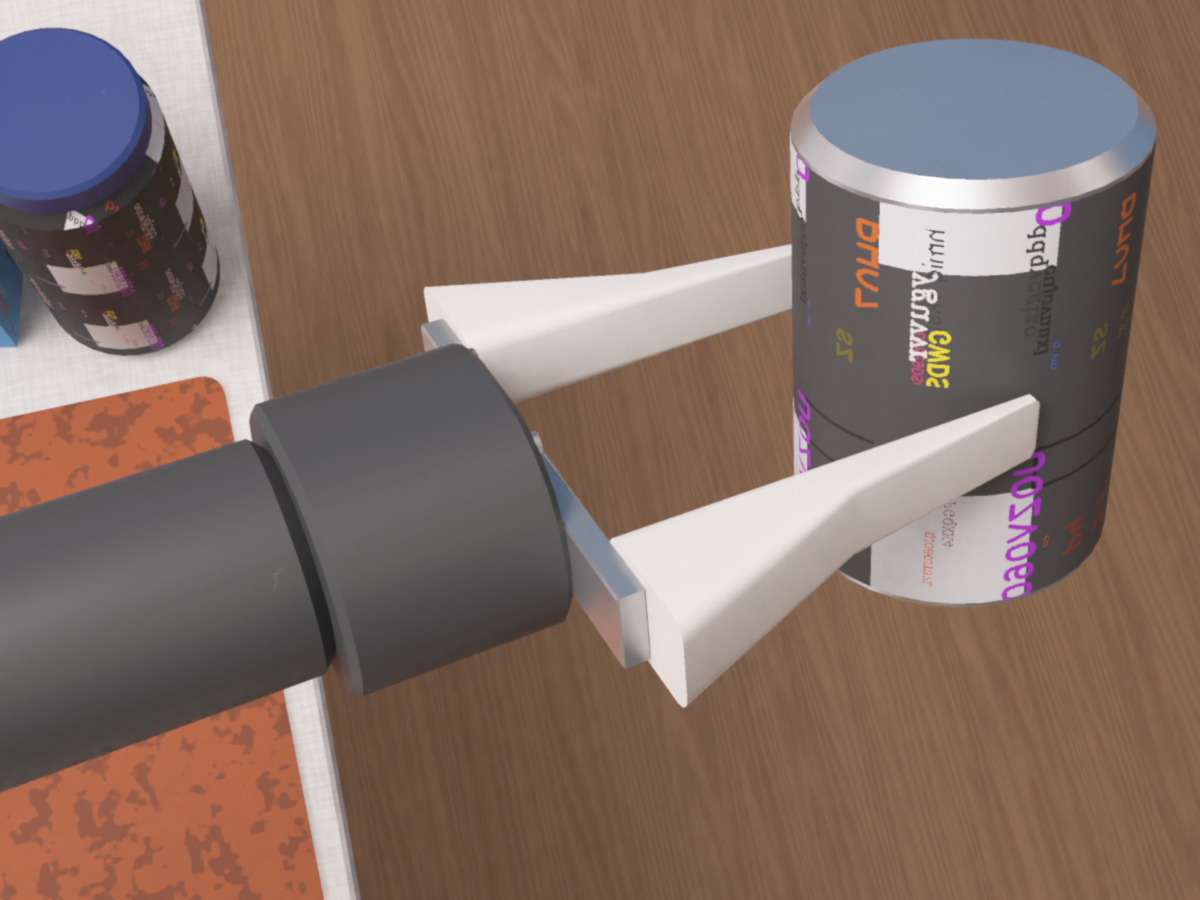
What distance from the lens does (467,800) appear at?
1.484 metres

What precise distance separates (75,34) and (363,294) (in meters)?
1.036

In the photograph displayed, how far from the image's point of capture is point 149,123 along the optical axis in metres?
0.599

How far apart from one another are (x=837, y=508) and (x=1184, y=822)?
1.337 m

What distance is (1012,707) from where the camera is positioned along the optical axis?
153.6cm

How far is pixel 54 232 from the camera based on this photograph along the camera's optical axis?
597 millimetres

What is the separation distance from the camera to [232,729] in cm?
66.8

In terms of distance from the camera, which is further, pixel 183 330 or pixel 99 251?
pixel 183 330

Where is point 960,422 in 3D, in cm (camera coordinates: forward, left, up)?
(33.0, -7.2, 0.6)

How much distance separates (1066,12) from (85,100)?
1.419 metres

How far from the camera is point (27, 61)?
59.4 centimetres

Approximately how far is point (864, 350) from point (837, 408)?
0.020 metres

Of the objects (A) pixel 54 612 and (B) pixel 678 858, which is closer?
(A) pixel 54 612

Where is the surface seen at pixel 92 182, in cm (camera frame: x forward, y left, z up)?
(58.2, 18.0, 9.5)

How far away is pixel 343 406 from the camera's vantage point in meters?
0.319

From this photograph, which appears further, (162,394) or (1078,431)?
(162,394)

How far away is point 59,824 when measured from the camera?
0.653m
